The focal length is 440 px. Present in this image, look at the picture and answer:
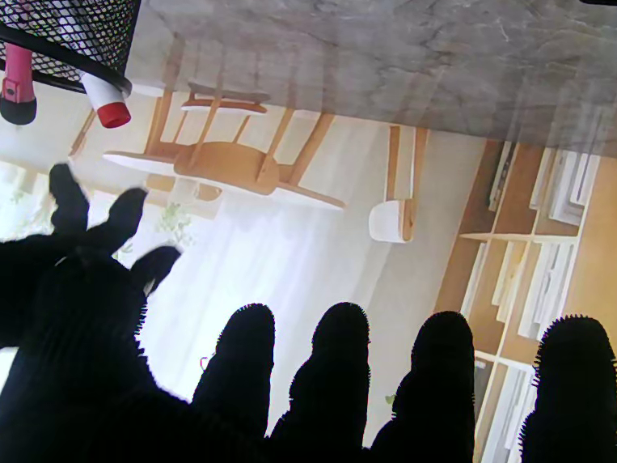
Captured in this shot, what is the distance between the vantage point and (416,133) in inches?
20.12

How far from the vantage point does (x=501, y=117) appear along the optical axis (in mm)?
401

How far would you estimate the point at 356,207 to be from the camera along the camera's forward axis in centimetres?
50.9

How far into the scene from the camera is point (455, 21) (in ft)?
0.85

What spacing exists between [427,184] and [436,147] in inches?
1.78

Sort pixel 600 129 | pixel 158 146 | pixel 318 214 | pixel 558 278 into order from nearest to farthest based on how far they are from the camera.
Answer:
pixel 600 129 → pixel 558 278 → pixel 318 214 → pixel 158 146

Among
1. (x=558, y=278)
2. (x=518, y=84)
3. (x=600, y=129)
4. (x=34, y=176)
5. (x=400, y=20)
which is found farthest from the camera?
(x=34, y=176)

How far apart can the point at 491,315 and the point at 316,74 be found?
0.28 m

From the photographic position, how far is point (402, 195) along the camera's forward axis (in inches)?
19.48

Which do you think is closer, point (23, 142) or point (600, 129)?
point (600, 129)

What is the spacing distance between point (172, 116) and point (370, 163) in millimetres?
322

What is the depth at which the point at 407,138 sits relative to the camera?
51.3 centimetres

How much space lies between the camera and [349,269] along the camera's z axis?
0.49 meters

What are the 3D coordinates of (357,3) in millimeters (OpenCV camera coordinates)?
(30, -138, 272)

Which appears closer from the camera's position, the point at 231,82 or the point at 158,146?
the point at 231,82

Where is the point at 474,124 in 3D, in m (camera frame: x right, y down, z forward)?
(0.164, -0.106, 0.438)

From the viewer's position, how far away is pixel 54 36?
0.19 meters

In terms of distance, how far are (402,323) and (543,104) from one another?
0.24 metres

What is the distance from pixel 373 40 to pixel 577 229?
27.5 centimetres

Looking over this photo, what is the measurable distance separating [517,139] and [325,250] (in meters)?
0.23

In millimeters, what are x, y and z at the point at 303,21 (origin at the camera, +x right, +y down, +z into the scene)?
(-3, -149, 318)

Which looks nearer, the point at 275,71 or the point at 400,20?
the point at 400,20

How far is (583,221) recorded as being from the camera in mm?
425
